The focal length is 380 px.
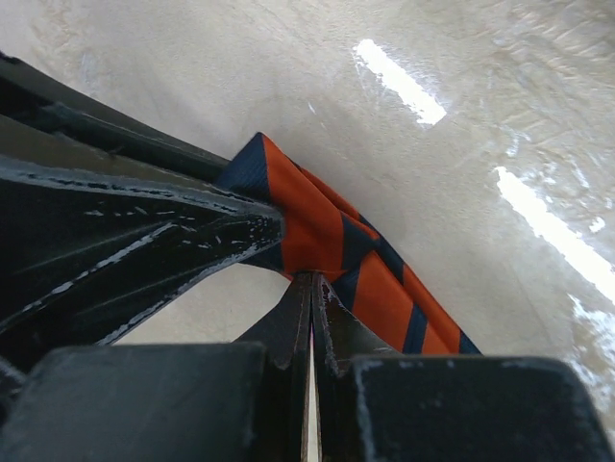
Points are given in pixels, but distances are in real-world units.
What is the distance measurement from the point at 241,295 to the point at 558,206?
141 mm

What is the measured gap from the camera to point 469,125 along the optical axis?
5.72 inches

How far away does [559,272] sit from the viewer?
0.139m

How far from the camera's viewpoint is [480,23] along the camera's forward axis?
0.462 ft

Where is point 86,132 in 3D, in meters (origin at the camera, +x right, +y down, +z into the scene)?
(-0.056, -0.025, 0.091)

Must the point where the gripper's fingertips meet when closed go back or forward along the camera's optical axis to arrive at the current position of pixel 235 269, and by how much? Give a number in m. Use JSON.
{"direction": "forward", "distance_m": 0.038}

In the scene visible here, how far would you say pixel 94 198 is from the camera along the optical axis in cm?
8.3

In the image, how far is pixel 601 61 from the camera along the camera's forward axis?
0.424 feet

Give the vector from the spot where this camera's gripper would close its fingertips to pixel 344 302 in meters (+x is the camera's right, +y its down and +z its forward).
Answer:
(0.013, 0.008, 0.001)

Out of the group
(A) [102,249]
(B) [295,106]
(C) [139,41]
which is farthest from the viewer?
(C) [139,41]

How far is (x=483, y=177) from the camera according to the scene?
0.477 feet

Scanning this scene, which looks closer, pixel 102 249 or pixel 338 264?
pixel 102 249

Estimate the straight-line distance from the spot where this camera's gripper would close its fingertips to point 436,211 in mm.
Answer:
58

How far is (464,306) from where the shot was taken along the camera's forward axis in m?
0.152

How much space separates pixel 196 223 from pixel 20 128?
0.043 m

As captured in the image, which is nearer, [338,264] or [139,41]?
[338,264]

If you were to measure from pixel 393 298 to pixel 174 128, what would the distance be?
5.39 inches

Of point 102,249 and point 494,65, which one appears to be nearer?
point 102,249

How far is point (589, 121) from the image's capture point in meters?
0.132

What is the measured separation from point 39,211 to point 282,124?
11.2 cm

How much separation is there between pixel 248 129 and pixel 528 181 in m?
0.121

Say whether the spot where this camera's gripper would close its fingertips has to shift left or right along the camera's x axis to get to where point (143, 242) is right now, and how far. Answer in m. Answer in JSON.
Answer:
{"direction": "left", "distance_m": 0.042}

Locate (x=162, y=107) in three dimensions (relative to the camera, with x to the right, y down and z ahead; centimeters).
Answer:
(-7.8, -6.7, 19.3)

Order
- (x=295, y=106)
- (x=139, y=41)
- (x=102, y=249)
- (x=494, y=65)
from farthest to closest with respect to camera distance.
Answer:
(x=139, y=41) > (x=295, y=106) > (x=494, y=65) > (x=102, y=249)

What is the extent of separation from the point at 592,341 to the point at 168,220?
0.152 meters

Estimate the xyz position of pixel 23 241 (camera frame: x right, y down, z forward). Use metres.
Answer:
(-0.064, 0.001, 0.081)

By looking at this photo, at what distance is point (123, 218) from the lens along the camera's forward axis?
3.57 inches
